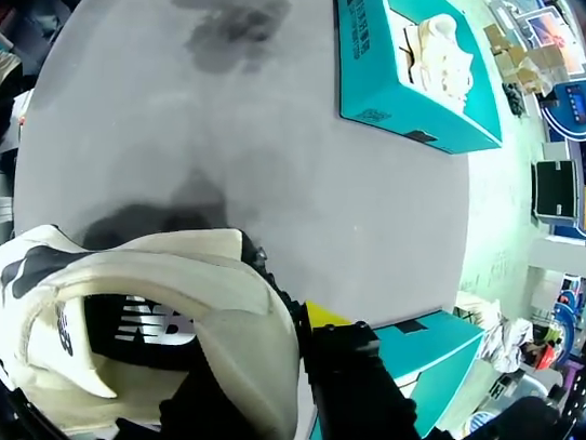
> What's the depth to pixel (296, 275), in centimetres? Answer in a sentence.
In camera coordinates, pixel (296, 275) has a depth of 32.8 centimetres.
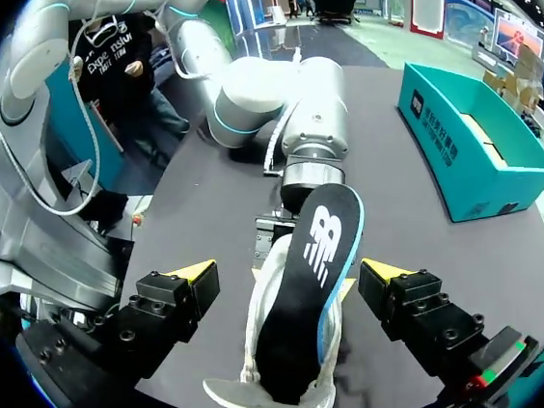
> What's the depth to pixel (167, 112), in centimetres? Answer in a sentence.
In camera coordinates, pixel (167, 112) has a depth of 117.1 centimetres.
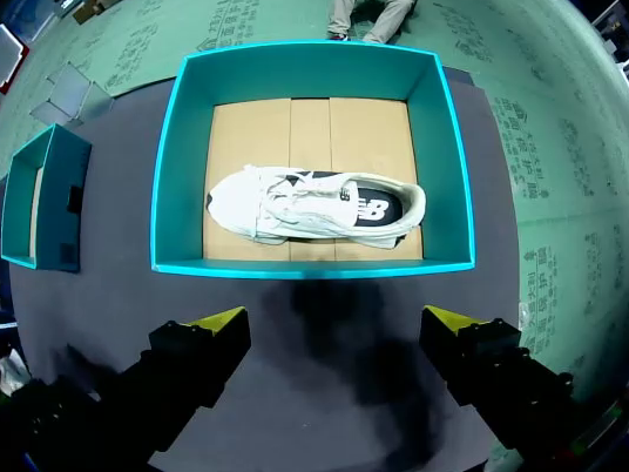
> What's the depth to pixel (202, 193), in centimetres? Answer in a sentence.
In camera coordinates, pixel (202, 193) has a depth of 37.4 centimetres.
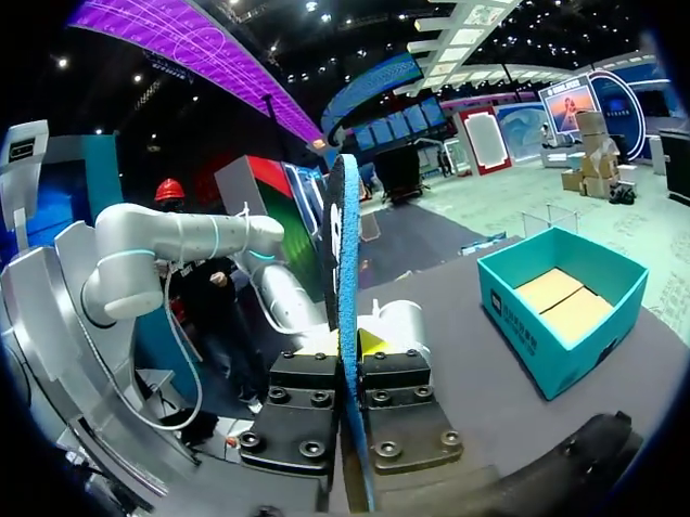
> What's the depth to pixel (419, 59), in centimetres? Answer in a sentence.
In camera coordinates, pixel (419, 59) has a depth of 527.6 centimetres.
